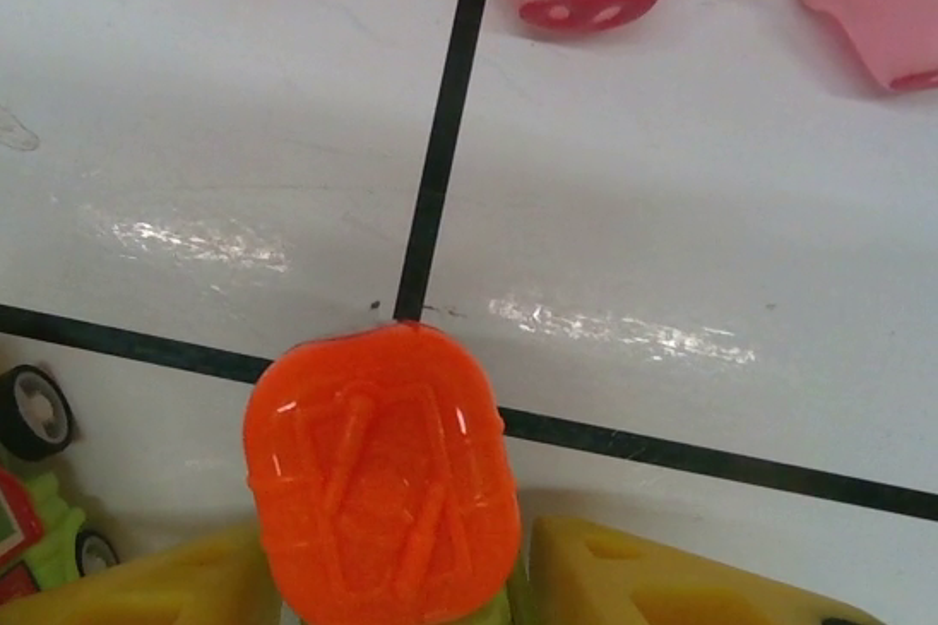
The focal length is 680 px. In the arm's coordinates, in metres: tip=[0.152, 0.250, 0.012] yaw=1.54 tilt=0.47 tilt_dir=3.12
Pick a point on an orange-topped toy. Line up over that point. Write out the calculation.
Orange-topped toy: pixel (384, 487)
Where the gripper would land: (404, 556)
Error right in the image: about -0.001 m
Error up in the image: about 0.016 m
Image right, in the arm's axes = (cos(yaw), sin(yaw)) = (cos(1.54), sin(1.54)) = (0.031, 1.000)
Image up, in the arm's axes = (-sin(yaw), cos(yaw)) = (-1.000, 0.031)
Move = error right * image right + error up * image up = -0.001 * (0.031, 1.000) + 0.016 * (-1.000, 0.031) = (-0.016, -0.001) m
Target = tip + move = (0.152, 0.250) + (-0.016, -0.001) = (0.136, 0.249) m
Distance to move = sqrt((-0.016)^2 + (-0.001)^2) = 0.016 m
Lined up to begin with (within 0.02 m)? 0.016 < 0.02, so yes
